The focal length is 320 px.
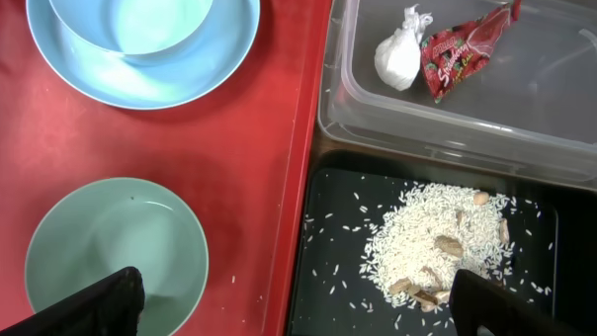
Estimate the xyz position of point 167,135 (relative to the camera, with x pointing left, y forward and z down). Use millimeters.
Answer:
(113, 275, -28)

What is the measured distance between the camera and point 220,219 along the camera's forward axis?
0.900ft

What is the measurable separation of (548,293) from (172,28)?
16.88 inches

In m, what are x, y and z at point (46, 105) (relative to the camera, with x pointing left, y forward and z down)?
(0.211, 0.265, -0.053)

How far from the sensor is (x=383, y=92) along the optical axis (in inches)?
11.92

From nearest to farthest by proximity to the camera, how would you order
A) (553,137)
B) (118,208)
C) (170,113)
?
1. (553,137)
2. (118,208)
3. (170,113)

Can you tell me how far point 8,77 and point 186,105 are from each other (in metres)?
0.146

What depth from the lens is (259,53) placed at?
0.958ft

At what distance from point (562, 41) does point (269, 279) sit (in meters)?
0.384

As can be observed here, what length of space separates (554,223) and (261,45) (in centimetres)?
33.3

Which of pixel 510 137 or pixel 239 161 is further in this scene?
pixel 239 161

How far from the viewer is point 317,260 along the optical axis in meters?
0.282

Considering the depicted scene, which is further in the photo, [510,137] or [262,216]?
[262,216]

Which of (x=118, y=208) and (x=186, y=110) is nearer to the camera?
(x=118, y=208)

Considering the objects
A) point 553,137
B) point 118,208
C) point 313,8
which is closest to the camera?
point 553,137

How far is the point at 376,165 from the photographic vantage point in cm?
29.2

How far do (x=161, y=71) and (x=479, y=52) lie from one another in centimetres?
29.3

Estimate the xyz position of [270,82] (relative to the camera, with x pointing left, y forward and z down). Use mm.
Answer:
(26, 291, -78)

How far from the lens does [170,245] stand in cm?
26.3

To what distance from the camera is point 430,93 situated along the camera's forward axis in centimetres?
30.7

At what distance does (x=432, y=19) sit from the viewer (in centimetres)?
31.9

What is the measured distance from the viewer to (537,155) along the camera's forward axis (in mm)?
273

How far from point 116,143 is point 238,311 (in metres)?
0.176
